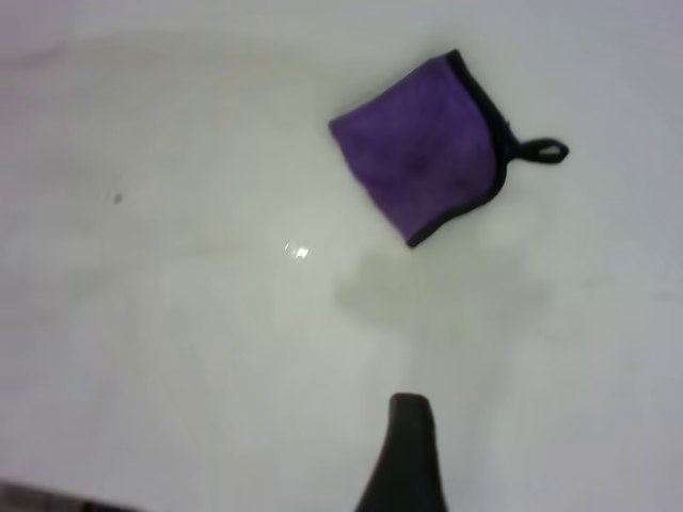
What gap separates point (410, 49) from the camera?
497mm

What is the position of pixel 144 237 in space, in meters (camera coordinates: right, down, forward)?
(-0.149, -0.019, 0.509)

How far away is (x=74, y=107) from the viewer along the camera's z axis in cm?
50.1

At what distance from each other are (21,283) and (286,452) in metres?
0.247

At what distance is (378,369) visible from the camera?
0.517m

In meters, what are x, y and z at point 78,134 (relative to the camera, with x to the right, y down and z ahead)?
(-0.198, -0.097, 0.503)

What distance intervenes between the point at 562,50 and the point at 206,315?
34.1 cm

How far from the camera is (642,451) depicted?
52.2 cm

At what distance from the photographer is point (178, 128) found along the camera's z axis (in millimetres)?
502

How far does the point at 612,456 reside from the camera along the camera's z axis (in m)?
0.522

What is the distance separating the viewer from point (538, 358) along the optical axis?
51.6 cm

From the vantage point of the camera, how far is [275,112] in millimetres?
501

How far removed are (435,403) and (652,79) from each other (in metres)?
0.300

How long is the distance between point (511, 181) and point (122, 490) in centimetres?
39.4

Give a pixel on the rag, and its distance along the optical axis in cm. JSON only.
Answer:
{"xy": [421, 149], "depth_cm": 49.6}
